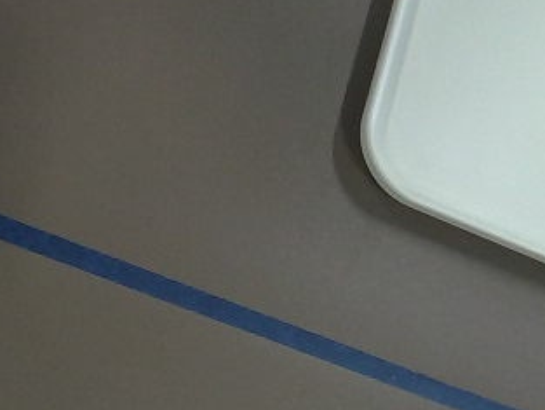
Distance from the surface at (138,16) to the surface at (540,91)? 204 millimeters
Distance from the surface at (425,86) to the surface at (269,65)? 78 millimeters
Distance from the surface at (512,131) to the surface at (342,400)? 160 millimeters
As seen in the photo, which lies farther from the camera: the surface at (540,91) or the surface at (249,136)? the surface at (540,91)
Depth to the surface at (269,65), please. 381 millimeters
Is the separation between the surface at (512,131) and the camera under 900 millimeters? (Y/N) Y
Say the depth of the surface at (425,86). 404 millimeters
